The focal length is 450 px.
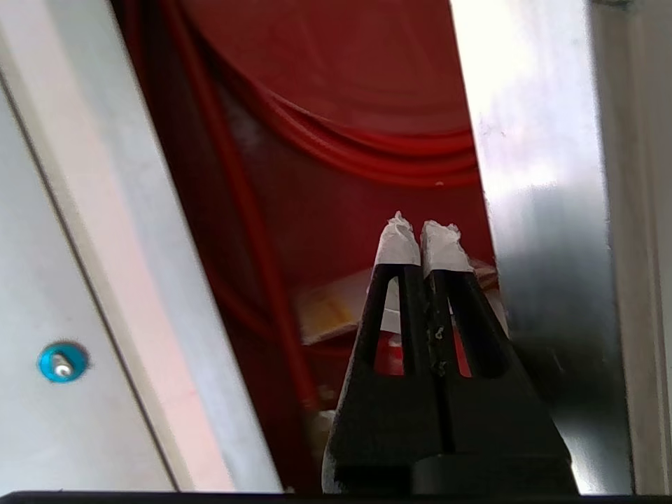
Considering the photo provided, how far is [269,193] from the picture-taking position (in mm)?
524

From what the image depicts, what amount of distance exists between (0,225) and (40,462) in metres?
0.29

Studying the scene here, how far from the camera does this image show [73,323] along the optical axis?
22.20 inches

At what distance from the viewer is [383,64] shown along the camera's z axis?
414mm

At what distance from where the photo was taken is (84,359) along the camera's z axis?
1.877 ft

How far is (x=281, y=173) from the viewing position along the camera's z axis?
1.702 ft

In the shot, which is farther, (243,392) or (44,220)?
(44,220)

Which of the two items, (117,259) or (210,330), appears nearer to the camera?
(210,330)

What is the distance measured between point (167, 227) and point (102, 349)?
0.997 feet

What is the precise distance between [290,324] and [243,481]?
0.551 ft

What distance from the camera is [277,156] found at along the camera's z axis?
510 millimetres

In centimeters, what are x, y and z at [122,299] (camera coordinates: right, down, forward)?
(-24.4, 5.5, 54.4)

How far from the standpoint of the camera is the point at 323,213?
547mm

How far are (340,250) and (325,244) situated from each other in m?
0.02

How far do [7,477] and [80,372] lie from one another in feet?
0.49

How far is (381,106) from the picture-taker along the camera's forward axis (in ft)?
1.39

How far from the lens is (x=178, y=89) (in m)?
0.43

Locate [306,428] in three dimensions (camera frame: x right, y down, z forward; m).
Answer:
(-0.032, 0.196, 0.509)

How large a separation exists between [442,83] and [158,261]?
29.3 centimetres

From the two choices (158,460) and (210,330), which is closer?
(210,330)

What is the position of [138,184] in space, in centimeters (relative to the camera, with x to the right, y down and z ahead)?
(-14.3, -4.9, 34.4)
